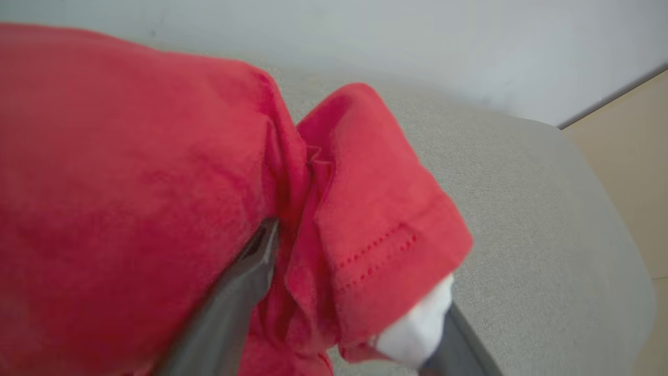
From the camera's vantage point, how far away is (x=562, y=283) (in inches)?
10.47

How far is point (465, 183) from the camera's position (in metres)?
0.27

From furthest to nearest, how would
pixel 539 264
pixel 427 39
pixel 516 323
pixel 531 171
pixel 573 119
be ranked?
pixel 573 119 → pixel 427 39 → pixel 531 171 → pixel 539 264 → pixel 516 323

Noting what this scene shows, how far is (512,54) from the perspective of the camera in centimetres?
41.8

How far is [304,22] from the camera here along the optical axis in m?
0.34

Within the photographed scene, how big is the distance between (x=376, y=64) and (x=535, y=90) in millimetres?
345

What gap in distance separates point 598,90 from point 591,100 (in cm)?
3.5

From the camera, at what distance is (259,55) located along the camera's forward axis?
37.1 cm

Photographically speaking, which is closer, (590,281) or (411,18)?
(590,281)

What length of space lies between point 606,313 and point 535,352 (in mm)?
151

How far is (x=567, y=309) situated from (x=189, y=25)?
547mm

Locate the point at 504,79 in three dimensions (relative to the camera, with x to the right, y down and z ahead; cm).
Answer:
(32.3, -24.2, 46.4)

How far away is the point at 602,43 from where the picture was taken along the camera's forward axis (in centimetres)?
40.5

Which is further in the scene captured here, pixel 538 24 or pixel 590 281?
pixel 538 24

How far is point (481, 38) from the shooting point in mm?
389

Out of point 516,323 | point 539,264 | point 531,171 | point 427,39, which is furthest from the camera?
point 427,39

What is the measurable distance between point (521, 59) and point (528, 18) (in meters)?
0.08

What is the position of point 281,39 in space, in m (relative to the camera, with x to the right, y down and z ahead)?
(-0.071, -0.238, 0.354)

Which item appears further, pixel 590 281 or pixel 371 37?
pixel 371 37

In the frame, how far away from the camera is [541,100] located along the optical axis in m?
0.52

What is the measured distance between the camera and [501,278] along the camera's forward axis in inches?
9.22

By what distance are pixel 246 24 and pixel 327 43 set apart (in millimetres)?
113

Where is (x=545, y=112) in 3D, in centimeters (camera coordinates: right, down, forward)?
(48.1, -21.8, 55.6)
